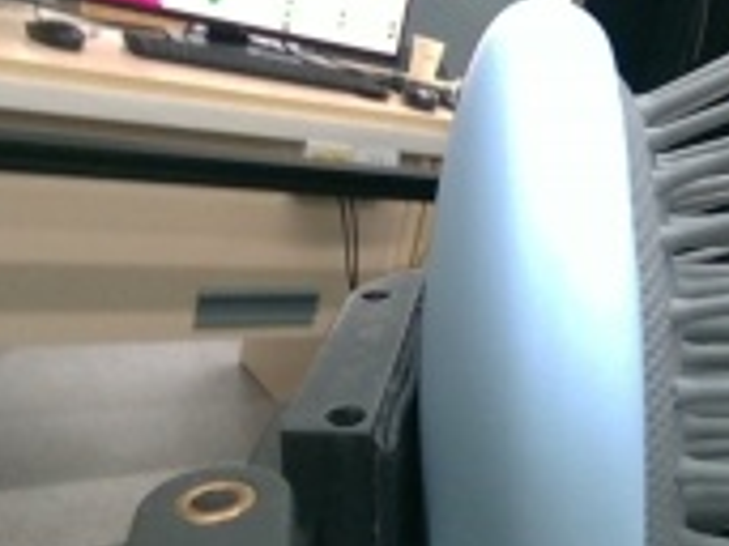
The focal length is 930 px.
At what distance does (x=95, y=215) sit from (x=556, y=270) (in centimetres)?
138.8

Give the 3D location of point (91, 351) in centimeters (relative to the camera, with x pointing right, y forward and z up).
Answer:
(-58.3, 216.0, -17.5)

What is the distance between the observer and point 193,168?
3.604 ft

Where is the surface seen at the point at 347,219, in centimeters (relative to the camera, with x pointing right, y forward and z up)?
(-2.1, 157.8, 8.8)

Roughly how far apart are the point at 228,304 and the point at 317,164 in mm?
468

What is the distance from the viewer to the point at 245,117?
1410 millimetres

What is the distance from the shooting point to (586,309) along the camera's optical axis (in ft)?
0.24

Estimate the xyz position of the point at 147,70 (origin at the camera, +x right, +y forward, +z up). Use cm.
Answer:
(-30.4, 141.5, 29.2)

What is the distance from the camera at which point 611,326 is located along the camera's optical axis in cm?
7.3

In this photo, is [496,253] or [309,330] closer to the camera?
[496,253]

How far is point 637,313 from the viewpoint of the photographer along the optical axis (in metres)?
0.07

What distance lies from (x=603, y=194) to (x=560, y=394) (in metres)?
0.02

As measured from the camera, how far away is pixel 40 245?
1.39 meters

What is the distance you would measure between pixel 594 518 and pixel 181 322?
59.13 inches

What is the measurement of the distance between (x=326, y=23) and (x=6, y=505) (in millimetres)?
990

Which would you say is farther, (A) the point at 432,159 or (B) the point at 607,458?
(A) the point at 432,159

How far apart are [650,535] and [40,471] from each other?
1.76 metres

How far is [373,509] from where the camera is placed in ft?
0.27

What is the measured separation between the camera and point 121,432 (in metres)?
1.86

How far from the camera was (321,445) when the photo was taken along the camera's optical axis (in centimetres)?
8.3
